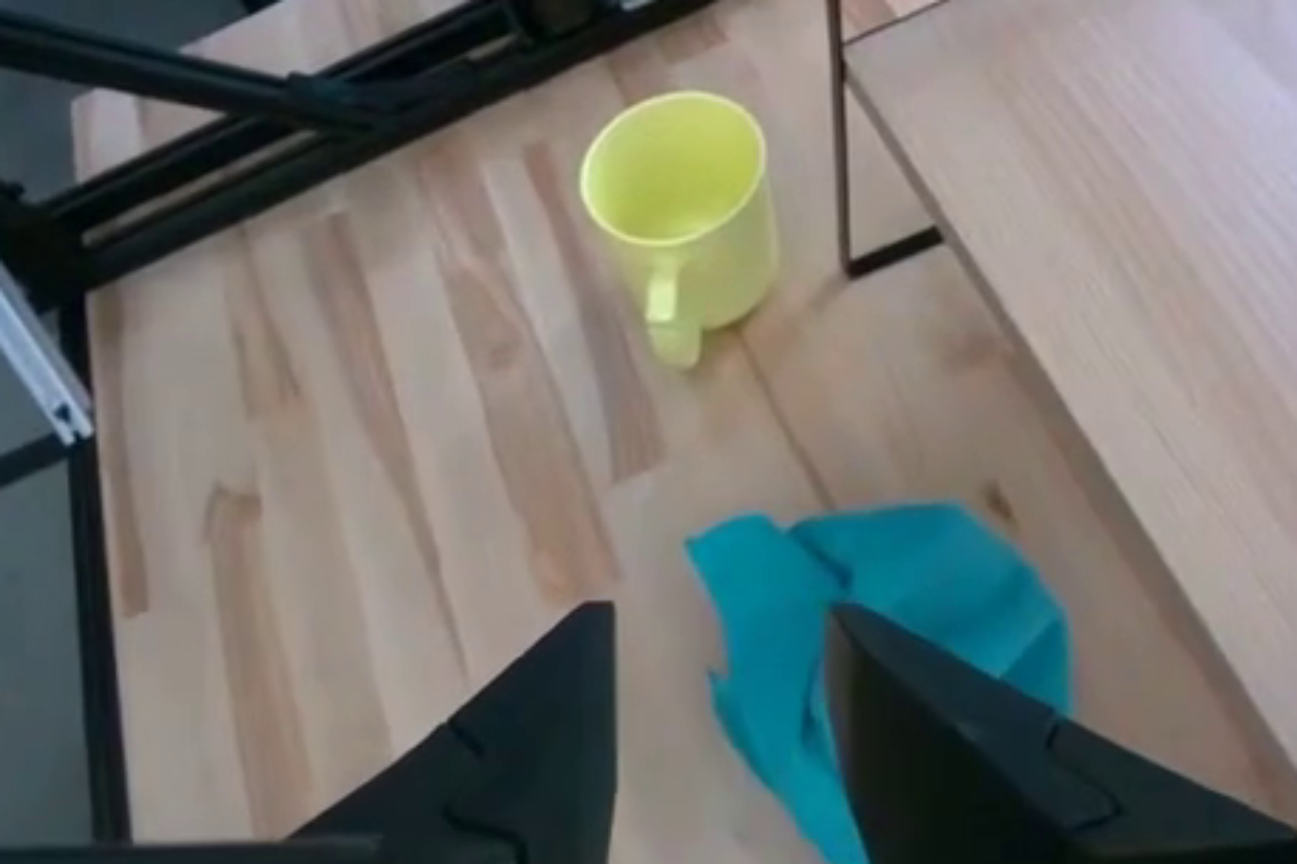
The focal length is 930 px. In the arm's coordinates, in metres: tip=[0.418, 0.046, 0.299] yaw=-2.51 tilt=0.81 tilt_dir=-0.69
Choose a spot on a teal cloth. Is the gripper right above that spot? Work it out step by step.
Teal cloth: pixel (907, 559)
Spot straight below the gripper: (868, 820)
Offset right in the picture ~ 0.025 m
Offset up in the picture ~ 0.091 m
Picture right, in the arm's axes = (cos(yaw), sin(yaw)) = (cos(-2.51), sin(-2.51)) = (-0.807, -0.590)
Picture up, in the arm's axes = (-sin(yaw), cos(yaw)) = (0.590, -0.807)
Move = offset right * picture right + offset up * picture up = 0.025 * (-0.807, -0.590) + 0.091 * (0.590, -0.807) = (0.034, -0.088) m
New position = tip + move = (0.418, 0.046) + (0.034, -0.088) = (0.452, -0.042) m
Length of the move = sqrt(0.034**2 + (-0.088)**2) = 0.094 m
Lined up (within 0.02 m)? 0.094 >= 0.02, so no
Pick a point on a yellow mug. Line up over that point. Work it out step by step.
Yellow mug: pixel (675, 191)
Spot straight below the gripper: (868, 820)
Offset right in the picture ~ -0.066 m
Offset up in the picture ~ 0.291 m
Picture right, in the arm's axes = (cos(yaw), sin(yaw)) = (cos(-2.51), sin(-2.51)) = (-0.807, -0.590)
Picture up, in the arm's axes = (-sin(yaw), cos(yaw)) = (0.590, -0.807)
Move = offset right * picture right + offset up * picture up = -0.066 * (-0.807, -0.590) + 0.291 * (0.590, -0.807) = (0.225, -0.196) m
New position = tip + move = (0.418, 0.046) + (0.225, -0.196) = (0.643, -0.150) m
Length of the move = sqrt(0.225**2 + (-0.196)**2) = 0.298 m
Lined up to begin with (within 0.02 m)? 0.298 >= 0.02, so no
